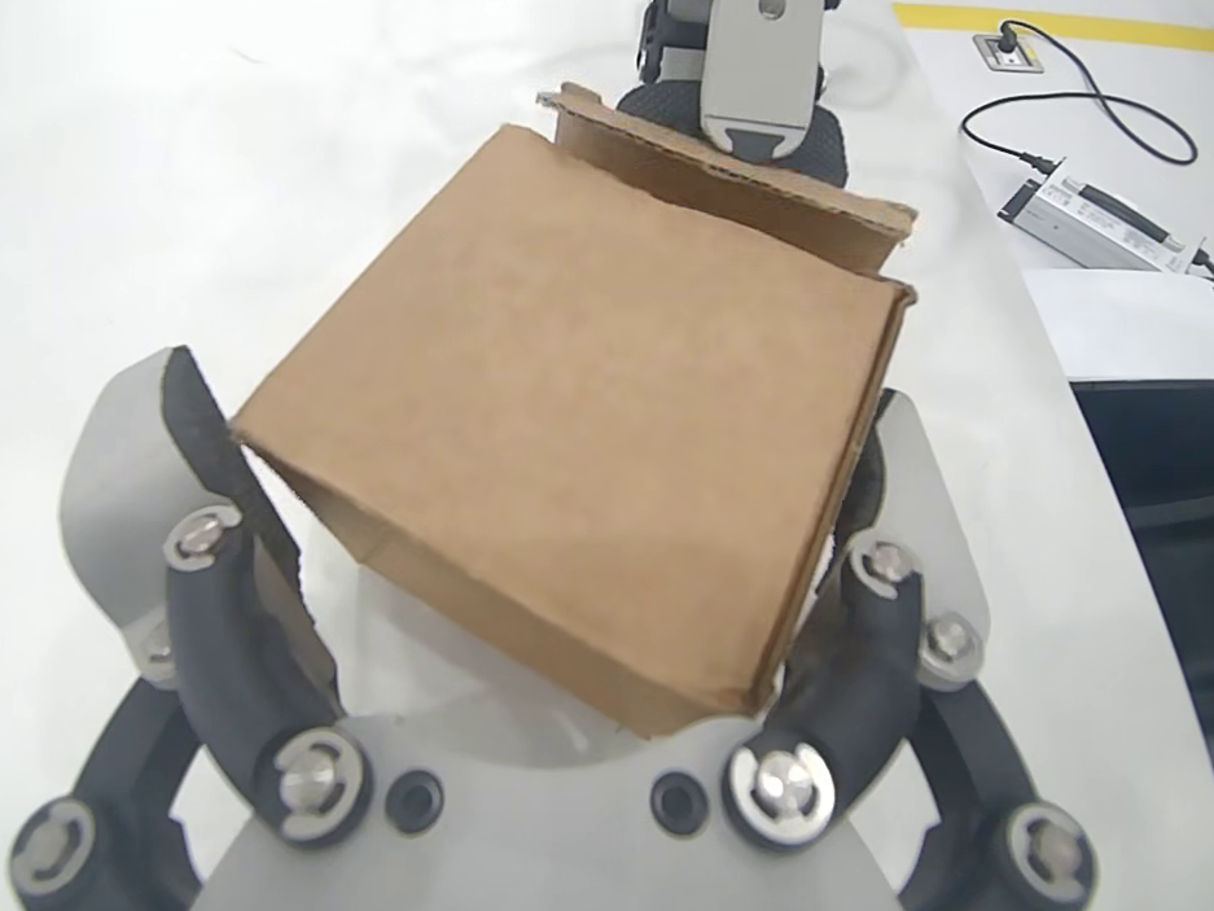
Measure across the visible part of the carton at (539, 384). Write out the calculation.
Actual size ~ 8.9 cm
Edge pixels: (330, 308), (844, 496)
Size in the image = sqrt((844 - 330)**2 + (496 - 308)**2) = 547 px
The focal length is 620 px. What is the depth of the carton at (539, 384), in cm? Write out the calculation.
Distance = focal length * actual size / size in the image = 620 * 8.9 / 547 = 10.1 cm
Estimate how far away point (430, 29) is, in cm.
28.2
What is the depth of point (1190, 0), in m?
1.41
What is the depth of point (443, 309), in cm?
10.7
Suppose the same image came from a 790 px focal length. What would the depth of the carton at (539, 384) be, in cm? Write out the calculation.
Distance = focal length * actual size / size in the image = 790 * 8.9 / 547 = 12.9 cm
